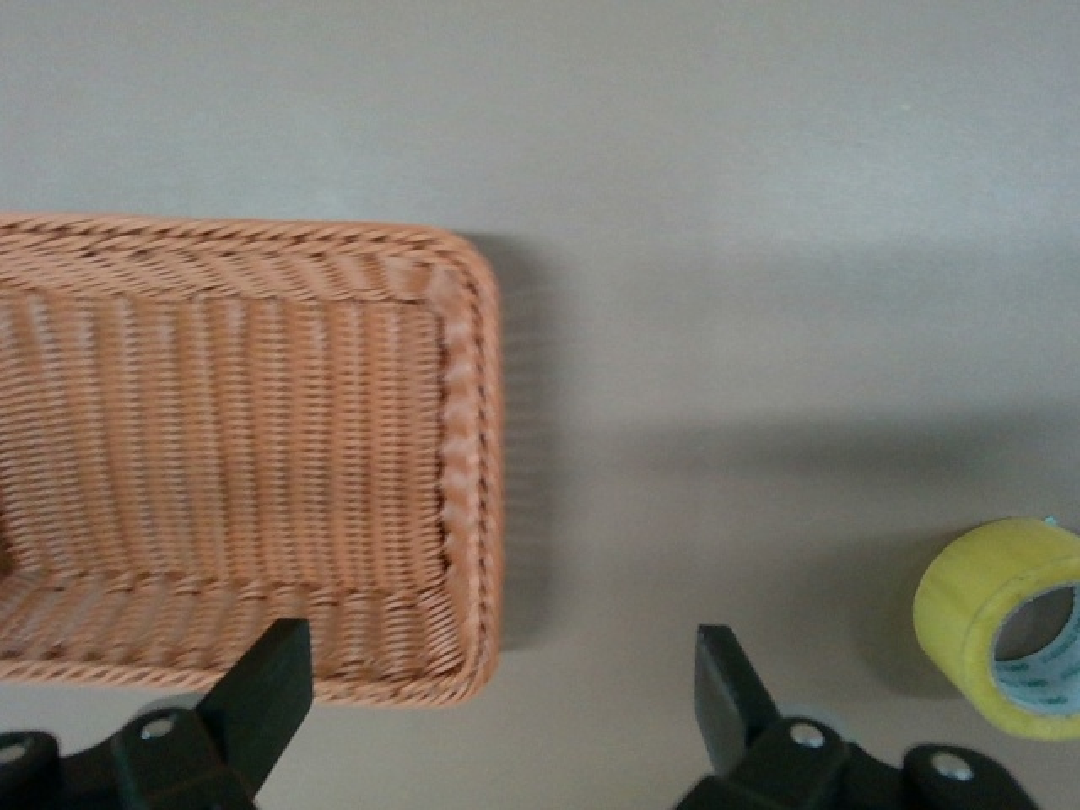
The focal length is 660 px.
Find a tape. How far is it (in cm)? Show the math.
Pixel: (991, 572)
Edges: (996, 522), (996, 724)
Size in pixels = 724 - 522 = 202 px
True size ~ 10.8 cm
Distance = focal length * true size / size in pixels = 660 * 10.8 / 202 = 35.3 cm
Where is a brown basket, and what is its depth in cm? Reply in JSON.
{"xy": [253, 409], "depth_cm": 37.1}
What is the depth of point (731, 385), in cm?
36.1
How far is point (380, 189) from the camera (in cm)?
34.3
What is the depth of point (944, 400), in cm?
35.9
